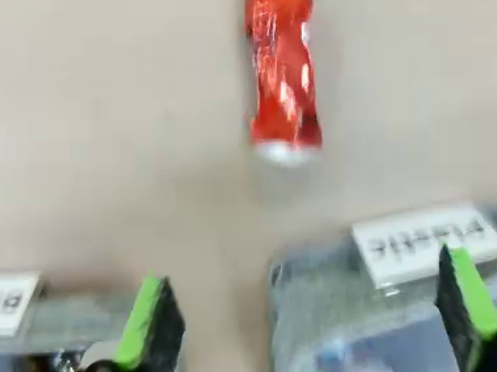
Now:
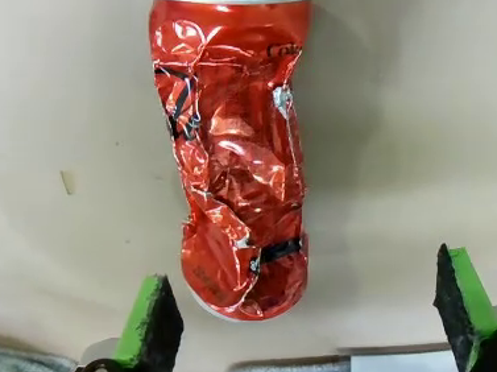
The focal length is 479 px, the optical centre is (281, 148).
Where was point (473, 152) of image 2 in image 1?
[390, 82]
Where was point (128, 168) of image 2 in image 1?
[206, 112]
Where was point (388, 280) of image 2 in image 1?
[361, 169]
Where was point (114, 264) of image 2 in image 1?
[189, 186]
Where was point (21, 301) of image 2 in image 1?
[104, 243]
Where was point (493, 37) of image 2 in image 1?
[387, 24]
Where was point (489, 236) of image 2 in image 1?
[411, 132]
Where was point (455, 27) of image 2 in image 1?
[368, 21]
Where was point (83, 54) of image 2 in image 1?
[184, 47]
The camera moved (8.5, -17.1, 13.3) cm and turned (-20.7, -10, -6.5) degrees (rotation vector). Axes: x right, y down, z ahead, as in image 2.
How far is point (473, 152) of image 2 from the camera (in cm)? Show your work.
Match in image 1: (390, 82)
Lens distortion: too large to triangulate
Depth by eye ≈ 18.9 cm
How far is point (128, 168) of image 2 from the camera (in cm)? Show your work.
Match in image 1: (206, 112)
Lens distortion: small
Corrected for the turn = (206, 112) rotated by (20.7, 10, 6.5) degrees = (303, -78)
Shift in y = -78 - 168 = -246 px
Pixels from centre = -78 - 148 = -226 px
Depth = (focal length · move down - pixels from centre · move ahead) / shift = (479 · (-17.1) - (-226) · 13.3) / (-246) = (-8190.9 - (-3005.8)) / (-246) = -5185.1 / (-246) = 21.1 cm
